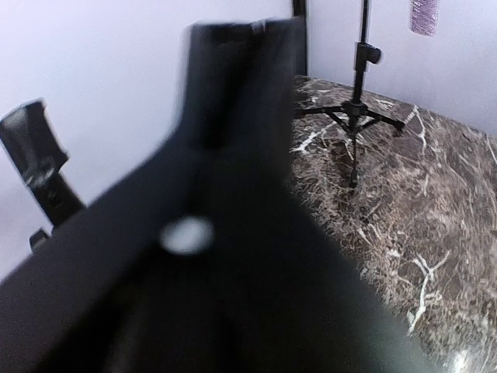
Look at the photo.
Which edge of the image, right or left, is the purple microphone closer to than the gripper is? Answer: right
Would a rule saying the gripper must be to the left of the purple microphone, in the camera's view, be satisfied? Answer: yes
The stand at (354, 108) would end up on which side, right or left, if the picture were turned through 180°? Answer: left
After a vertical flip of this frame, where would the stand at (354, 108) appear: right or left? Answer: right
